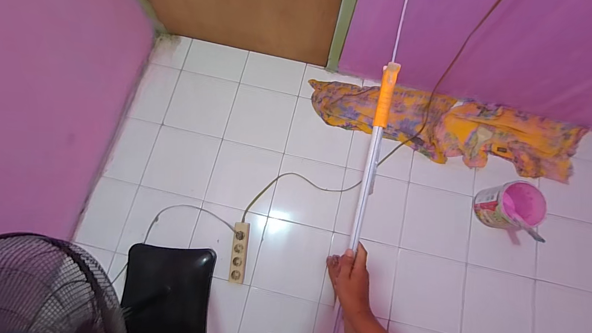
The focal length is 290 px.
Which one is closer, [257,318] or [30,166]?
[30,166]

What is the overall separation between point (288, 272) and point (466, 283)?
0.745 m

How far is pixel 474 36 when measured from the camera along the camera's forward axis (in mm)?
998

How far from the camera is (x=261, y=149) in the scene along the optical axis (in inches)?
51.82

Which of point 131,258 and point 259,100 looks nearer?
point 131,258

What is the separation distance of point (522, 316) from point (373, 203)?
0.747 m

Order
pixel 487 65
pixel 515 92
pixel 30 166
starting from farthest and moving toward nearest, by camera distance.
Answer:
1. pixel 515 92
2. pixel 487 65
3. pixel 30 166

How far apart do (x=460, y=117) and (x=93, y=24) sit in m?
1.582

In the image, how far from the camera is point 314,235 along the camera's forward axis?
1.247 metres

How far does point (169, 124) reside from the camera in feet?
4.407

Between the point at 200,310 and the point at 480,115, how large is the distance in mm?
1505

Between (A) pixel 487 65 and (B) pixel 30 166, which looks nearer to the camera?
(B) pixel 30 166

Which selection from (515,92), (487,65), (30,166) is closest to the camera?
(30,166)

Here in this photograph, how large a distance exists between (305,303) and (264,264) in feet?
0.756

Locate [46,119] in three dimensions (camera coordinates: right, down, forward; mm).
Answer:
(-789, -148, 910)

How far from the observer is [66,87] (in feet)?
3.288

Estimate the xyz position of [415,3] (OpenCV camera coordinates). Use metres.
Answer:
(0.387, -0.529, 0.934)

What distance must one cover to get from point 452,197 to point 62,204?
1.535m

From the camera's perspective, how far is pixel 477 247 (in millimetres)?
1271

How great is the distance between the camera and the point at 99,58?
1.135 meters

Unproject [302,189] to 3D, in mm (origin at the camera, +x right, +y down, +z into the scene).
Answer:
(29, 101, 1280)

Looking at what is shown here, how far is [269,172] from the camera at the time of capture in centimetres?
129.2

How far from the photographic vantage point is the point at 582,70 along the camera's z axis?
3.383ft
